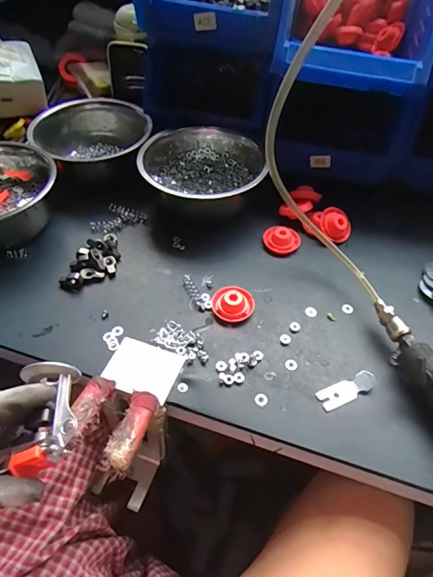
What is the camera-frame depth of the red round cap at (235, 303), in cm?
46.8
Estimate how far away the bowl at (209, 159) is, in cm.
57.4
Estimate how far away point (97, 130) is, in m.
0.582
